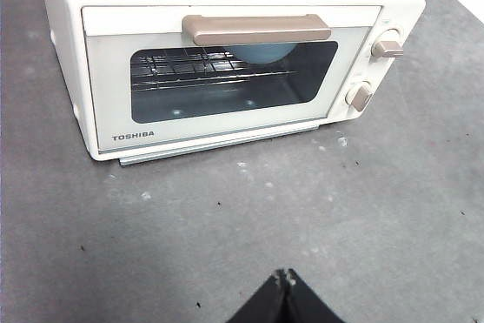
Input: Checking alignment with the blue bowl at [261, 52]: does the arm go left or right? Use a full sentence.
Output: The lateral correction needed for the blue bowl at [261, 52] is to the left.
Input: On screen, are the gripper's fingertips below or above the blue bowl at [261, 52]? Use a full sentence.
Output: The gripper's fingertips appear below the blue bowl at [261, 52] in the photo.
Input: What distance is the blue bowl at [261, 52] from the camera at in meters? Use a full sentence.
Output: The camera sees the blue bowl at [261, 52] at a depth of 0.404 meters.
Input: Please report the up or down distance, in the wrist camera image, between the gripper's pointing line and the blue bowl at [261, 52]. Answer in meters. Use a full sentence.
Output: In the gripper frame, the vertical correction needed to align with the blue bowl at [261, 52] is 0.073 meters up.
